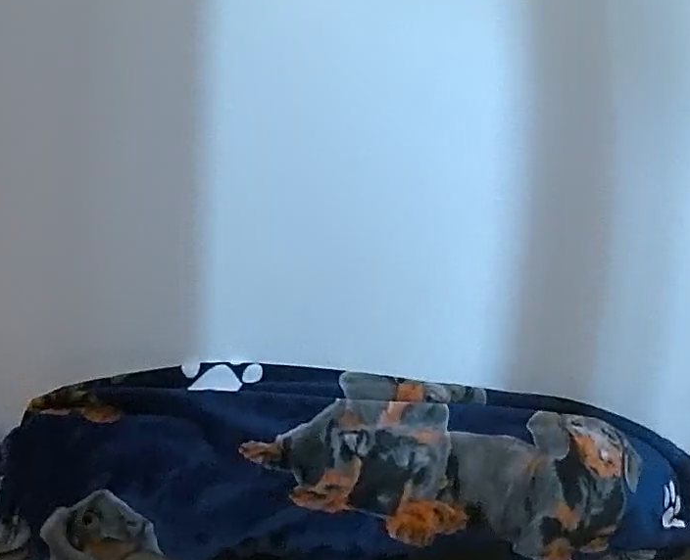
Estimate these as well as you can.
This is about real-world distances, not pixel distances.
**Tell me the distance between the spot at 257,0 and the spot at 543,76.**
Around 33.9 cm

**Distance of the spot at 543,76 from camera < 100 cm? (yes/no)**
Yes

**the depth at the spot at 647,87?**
Around 69.3 cm

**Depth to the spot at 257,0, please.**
Around 62.7 cm

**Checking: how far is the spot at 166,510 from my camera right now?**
Around 52.3 cm

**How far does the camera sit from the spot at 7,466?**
Around 55.5 cm

